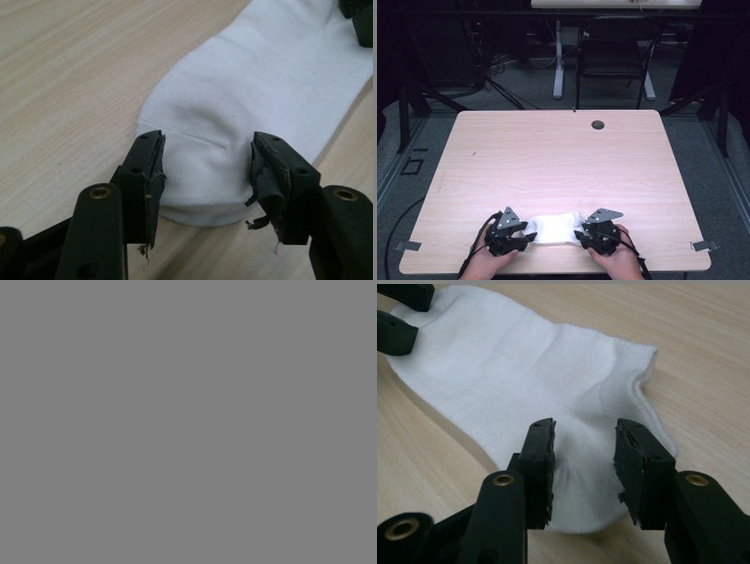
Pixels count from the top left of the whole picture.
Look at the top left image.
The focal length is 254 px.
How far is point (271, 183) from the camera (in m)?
0.080
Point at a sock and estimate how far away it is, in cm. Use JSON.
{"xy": [266, 76], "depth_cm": 14.3}
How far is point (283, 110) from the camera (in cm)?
13.1
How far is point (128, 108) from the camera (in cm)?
12.9
